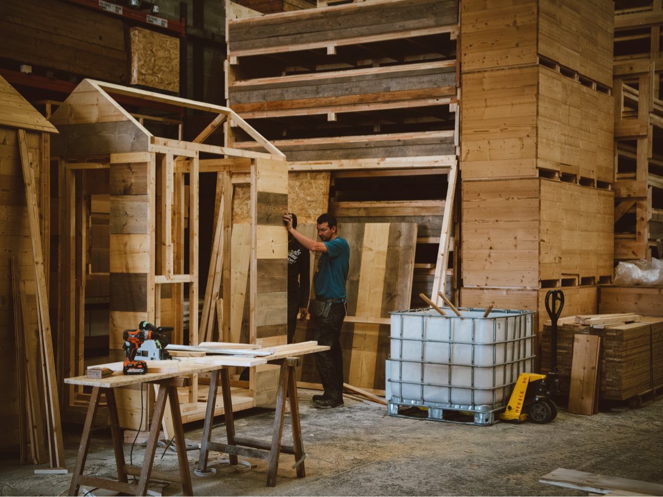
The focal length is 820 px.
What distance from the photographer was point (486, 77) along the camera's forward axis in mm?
10396

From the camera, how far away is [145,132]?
24.9 feet

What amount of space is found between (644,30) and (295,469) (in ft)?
39.7

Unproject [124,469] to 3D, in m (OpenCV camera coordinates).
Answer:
(-1.52, 1.62, 5.98)

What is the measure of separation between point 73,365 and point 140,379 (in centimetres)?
341

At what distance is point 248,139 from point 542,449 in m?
6.81

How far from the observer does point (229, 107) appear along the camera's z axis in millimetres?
12227

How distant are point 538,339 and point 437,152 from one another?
274 cm

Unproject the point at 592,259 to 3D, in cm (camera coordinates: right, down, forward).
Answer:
(360, 15, 1130)

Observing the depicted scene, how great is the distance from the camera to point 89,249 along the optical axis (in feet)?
37.7

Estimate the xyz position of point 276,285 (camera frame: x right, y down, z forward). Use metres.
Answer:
(-0.62, 0.42, 9.17)

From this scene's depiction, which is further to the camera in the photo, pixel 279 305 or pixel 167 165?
pixel 279 305

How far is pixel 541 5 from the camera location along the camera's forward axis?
1014cm

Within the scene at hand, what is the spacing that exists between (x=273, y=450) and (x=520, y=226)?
499 cm

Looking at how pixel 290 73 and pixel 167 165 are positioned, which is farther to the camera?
pixel 290 73

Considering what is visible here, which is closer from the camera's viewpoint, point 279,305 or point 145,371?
point 145,371

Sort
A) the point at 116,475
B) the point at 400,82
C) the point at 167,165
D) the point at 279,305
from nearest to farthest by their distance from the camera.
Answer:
the point at 116,475, the point at 167,165, the point at 279,305, the point at 400,82

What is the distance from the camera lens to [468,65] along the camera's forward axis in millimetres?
10480

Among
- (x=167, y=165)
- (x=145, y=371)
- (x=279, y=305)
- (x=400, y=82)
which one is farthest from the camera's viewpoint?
(x=400, y=82)

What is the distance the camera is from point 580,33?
11.1 meters

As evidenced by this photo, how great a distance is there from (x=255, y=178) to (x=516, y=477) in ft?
13.6

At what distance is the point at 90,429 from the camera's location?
558 centimetres

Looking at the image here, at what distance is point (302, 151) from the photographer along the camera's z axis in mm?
11723
